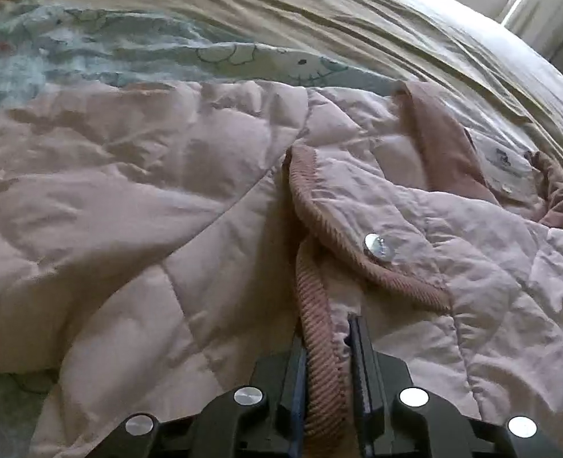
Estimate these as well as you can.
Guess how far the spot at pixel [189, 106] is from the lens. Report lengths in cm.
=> I'd estimate 19.9 centimetres.
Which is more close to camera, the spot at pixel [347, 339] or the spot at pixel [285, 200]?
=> That's the spot at pixel [347, 339].
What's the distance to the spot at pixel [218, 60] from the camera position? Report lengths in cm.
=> About 28.5 centimetres from the camera.
